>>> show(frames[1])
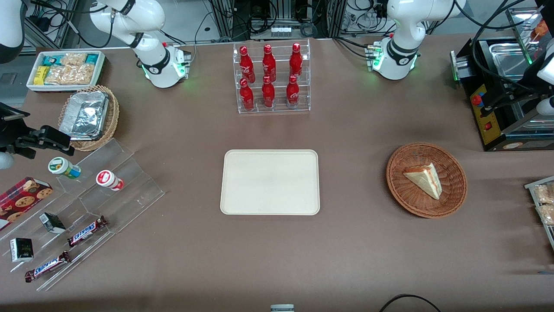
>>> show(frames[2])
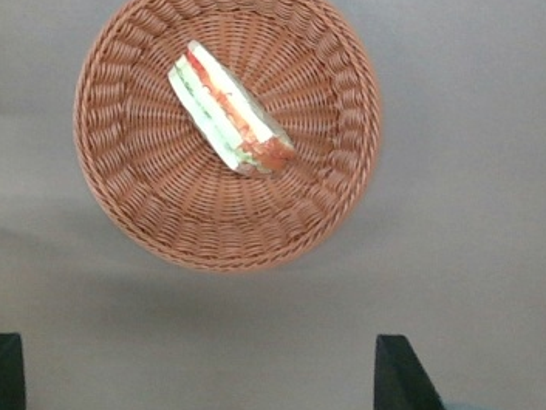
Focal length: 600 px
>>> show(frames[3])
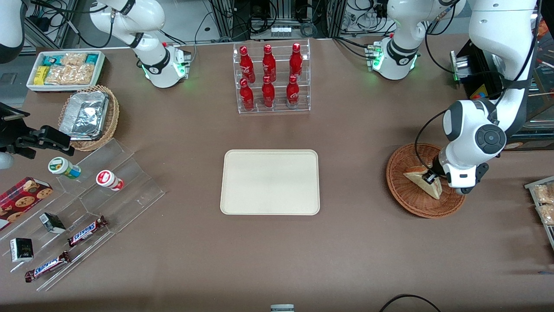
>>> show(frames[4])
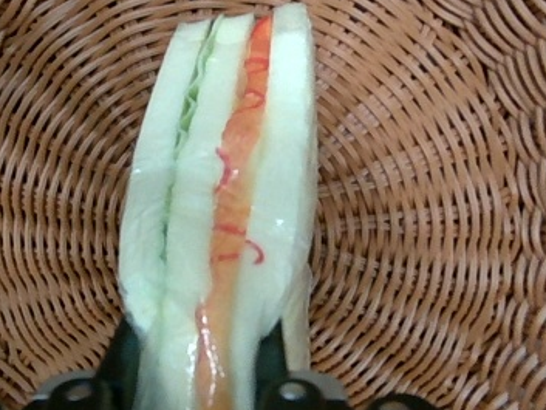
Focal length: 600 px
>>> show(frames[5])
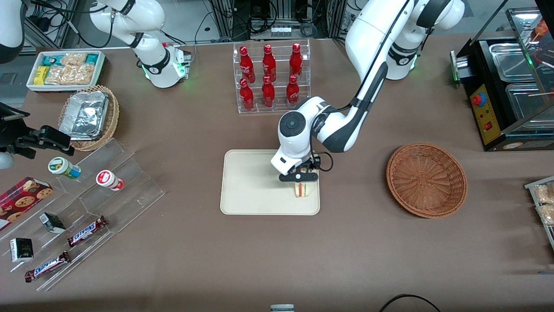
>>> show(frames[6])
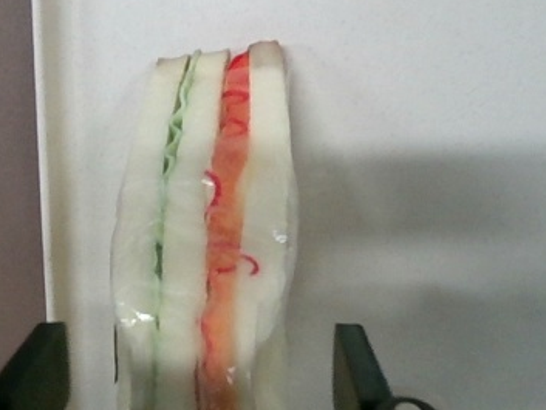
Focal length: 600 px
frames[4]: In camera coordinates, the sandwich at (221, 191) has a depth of 15cm.
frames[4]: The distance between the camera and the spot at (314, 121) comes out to 17cm.
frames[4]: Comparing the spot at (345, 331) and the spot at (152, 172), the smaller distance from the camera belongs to the spot at (152, 172).
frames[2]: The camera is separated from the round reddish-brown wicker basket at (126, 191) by 60cm.
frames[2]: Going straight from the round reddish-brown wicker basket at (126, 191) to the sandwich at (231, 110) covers 16cm.
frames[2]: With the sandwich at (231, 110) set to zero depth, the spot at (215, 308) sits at 15cm.
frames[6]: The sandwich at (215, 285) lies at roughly 15cm from the camera.
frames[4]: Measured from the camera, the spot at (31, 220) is 23cm away.
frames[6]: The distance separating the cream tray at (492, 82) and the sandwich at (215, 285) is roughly 13cm.
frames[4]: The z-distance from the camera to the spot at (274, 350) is 14cm.
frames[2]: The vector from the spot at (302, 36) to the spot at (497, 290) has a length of 34cm.
